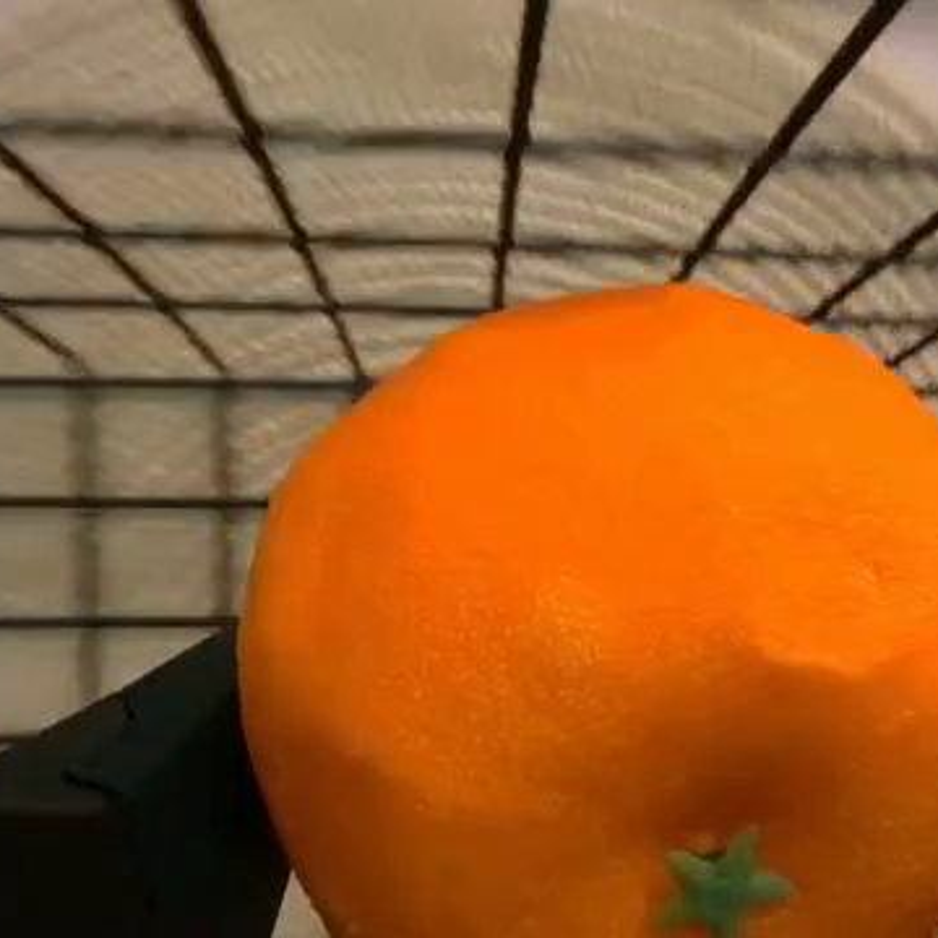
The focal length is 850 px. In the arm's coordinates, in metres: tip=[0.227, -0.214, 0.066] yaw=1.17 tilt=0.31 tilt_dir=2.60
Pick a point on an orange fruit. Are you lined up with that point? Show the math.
Orange fruit: at (637, 637)
Going straight down, the gripper lands at: (616, 613)
Offset right in the picture ≈ -0.005 m (measured parallel to the ground, though from here the point appears right of the landing spot)
Offset up in the picture ≈ 0.009 m (measured parallel to the ground, though from here the point appears below the landing spot)
Picture right, in the arm's axes = (cos(yaw), sin(yaw)) = (cos(1.17), sin(1.17)) = (0.390, 0.921)
Picture up, in the arm's axes = (-sin(yaw), cos(yaw)) = (-0.921, 0.390)
Move = offset right · picture right + offset up · picture up = -0.005 · (0.390, 0.921) + 0.009 · (-0.921, 0.390) = (-0.010, -0.001) m
New position = tip + move = (0.227, -0.214) + (-0.010, -0.001) = (0.217, -0.215) m
Distance to move = √((-0.010)² + (-0.001)²) = 0.010 m
Lined up (within 0.02 m)? 0.010 < 0.02, so yes
